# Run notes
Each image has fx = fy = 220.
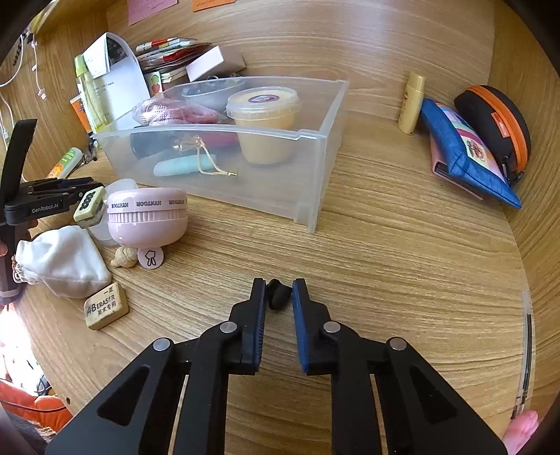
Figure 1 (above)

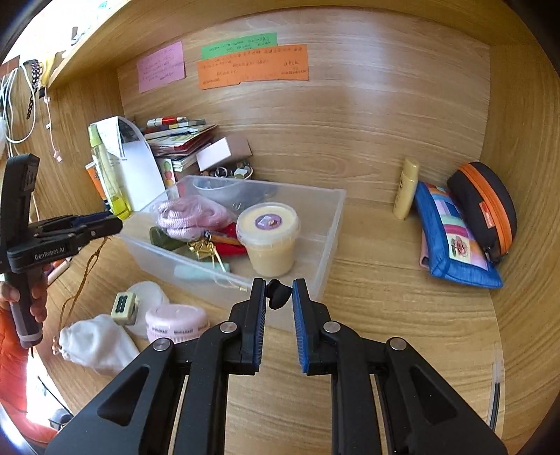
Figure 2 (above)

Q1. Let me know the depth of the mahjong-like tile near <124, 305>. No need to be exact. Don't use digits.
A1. Seven inches.

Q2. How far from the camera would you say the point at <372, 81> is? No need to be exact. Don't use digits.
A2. Ten inches.

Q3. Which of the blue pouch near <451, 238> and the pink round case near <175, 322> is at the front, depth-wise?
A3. The pink round case.

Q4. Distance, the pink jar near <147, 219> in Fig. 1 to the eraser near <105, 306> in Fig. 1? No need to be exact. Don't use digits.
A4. Three inches.

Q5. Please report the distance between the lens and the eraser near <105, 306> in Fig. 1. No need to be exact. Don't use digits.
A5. Four inches.

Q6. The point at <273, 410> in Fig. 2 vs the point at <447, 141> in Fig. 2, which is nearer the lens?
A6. The point at <273, 410> in Fig. 2.

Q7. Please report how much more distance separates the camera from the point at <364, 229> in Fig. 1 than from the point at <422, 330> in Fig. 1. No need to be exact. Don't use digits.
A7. Two inches.

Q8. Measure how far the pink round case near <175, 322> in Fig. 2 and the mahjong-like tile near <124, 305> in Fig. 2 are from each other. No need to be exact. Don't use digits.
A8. Three inches.

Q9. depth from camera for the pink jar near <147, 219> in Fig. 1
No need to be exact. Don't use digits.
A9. Four inches.

